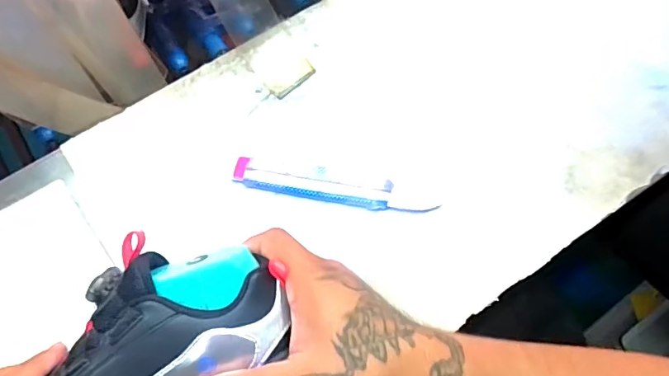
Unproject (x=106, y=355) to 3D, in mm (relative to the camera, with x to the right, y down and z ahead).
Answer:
(-129, 95, 275)

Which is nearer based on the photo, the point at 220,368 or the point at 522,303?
the point at 220,368

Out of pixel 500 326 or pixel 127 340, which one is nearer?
pixel 127 340

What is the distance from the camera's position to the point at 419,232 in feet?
1.279

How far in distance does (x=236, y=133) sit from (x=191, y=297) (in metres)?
0.166

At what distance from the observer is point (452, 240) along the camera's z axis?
390mm

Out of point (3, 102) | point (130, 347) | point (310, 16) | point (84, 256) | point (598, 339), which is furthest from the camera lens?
point (598, 339)

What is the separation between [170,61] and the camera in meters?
0.479

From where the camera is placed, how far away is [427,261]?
0.388m

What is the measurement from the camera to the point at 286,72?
422 mm

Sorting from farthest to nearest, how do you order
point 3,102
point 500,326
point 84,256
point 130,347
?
point 500,326 > point 84,256 > point 3,102 > point 130,347

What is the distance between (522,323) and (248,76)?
1.190ft

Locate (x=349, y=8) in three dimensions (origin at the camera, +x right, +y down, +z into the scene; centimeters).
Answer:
(1.4, -16.2, 43.7)

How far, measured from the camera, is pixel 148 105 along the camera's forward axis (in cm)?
41.5

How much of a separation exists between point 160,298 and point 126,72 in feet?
0.751

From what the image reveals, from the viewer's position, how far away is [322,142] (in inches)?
15.90

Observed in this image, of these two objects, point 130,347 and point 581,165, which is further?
point 581,165

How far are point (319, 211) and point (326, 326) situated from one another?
0.424ft

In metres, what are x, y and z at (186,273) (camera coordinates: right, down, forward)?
(-0.089, 0.051, 0.290)

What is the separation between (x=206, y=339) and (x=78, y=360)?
0.073m

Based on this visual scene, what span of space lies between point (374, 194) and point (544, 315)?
0.254 metres

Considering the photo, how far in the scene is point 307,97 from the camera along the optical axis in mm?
418

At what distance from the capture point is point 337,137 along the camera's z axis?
40.6cm
